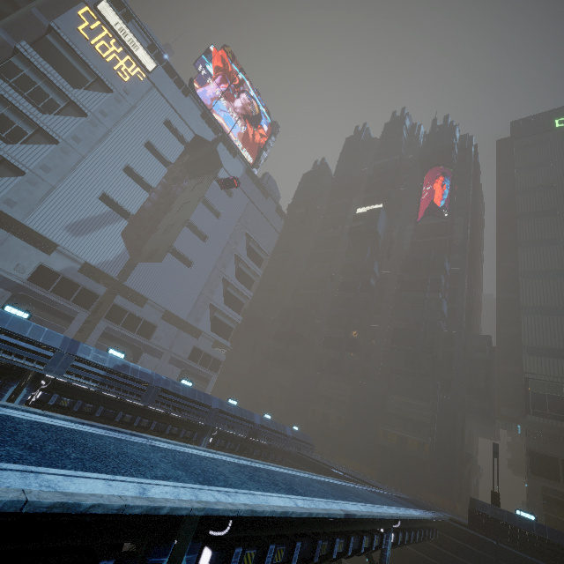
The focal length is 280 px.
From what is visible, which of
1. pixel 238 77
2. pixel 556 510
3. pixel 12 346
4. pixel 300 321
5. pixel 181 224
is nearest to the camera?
pixel 12 346

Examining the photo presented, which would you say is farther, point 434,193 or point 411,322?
point 434,193

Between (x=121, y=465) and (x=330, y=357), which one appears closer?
(x=121, y=465)

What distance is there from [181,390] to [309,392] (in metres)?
34.3

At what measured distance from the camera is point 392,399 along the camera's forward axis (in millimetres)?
42594

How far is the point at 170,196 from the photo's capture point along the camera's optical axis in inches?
2872

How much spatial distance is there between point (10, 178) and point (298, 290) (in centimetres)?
5100

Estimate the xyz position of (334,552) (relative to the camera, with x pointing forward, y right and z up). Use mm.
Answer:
(9516, 1769, -9144)

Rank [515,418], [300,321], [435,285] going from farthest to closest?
[300,321] → [435,285] → [515,418]

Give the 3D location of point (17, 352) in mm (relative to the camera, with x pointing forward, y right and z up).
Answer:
(14227, -13360, -3579)

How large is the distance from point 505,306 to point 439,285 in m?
10.4

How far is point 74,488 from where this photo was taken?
394 centimetres

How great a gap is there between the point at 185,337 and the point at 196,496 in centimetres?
4763

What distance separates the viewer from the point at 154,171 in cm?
4647

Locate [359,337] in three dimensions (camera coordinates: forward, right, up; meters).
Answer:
(49.81, 13.78, -9.88)

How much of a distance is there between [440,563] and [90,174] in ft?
183

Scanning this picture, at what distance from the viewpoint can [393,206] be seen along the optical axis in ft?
212

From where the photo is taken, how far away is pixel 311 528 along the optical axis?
8305 mm

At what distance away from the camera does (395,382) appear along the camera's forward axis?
43281 millimetres

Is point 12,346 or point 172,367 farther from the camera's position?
point 172,367

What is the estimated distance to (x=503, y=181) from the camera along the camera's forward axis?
56.8 m

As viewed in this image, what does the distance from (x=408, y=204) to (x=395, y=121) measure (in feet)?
96.1

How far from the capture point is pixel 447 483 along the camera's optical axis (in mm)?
34500
